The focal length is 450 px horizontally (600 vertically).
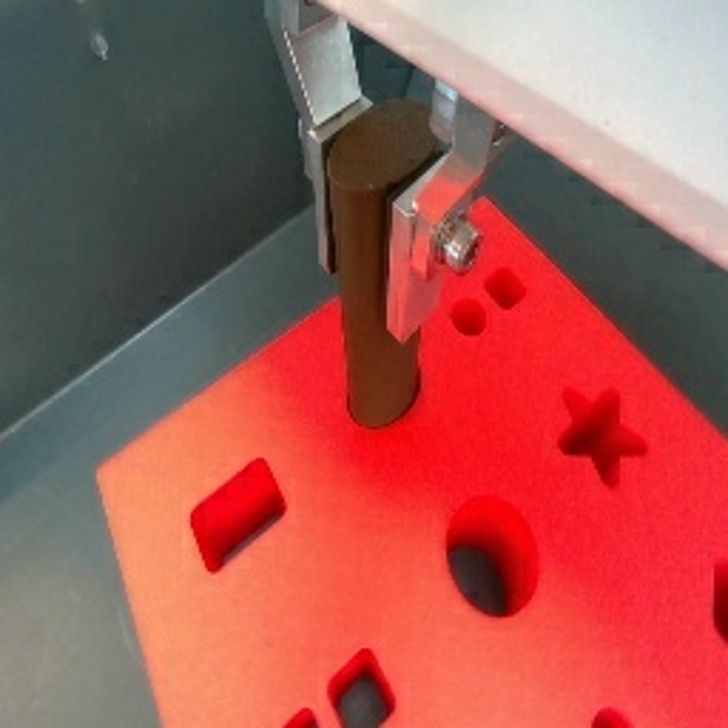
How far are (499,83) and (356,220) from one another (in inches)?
2.05

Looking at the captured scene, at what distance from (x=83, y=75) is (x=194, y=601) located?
201 millimetres

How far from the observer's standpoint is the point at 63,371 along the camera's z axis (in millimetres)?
266

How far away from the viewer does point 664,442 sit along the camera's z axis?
188 millimetres

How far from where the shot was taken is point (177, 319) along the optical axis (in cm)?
29.2

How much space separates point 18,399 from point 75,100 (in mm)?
132

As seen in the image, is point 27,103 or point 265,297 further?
point 265,297

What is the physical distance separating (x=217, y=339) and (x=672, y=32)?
0.854 feet

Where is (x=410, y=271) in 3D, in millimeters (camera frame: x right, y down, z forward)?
(15, -19, 120)

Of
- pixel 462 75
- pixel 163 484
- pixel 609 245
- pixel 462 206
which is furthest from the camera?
pixel 609 245

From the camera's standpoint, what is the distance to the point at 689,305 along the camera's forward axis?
244 millimetres

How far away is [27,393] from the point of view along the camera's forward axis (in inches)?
10.16

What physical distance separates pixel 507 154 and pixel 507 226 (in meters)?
0.08

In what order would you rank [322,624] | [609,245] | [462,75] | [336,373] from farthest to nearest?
[609,245] → [336,373] → [322,624] → [462,75]

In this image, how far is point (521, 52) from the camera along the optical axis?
2.75 inches

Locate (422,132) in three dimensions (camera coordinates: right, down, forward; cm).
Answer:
(1.9, -4.8, 12.3)

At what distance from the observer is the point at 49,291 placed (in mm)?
247

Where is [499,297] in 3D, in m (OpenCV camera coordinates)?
(0.079, -0.027, 0.243)

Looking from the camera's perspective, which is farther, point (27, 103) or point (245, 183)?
point (245, 183)

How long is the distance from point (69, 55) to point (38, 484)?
17.0cm

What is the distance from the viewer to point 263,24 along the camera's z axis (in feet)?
0.88

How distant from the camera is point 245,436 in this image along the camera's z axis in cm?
19.6

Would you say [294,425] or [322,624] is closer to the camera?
[322,624]
